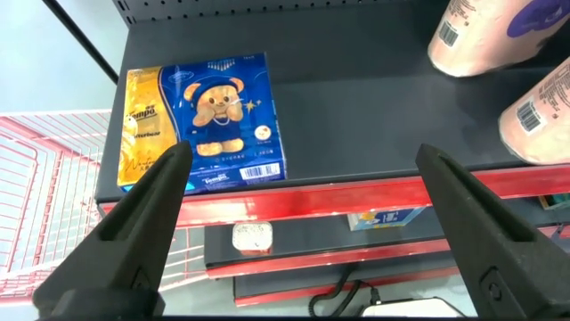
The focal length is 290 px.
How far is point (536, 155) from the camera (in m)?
0.302
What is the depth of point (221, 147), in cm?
27.2
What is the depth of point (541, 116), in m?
0.277
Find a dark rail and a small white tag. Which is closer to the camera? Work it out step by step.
Dark rail: at (303, 251), depth: about 68.3 cm
Small white tag: at (251, 236), depth: about 60.4 cm
Compare the depths: 60.4 < 68.3
Closer: small white tag
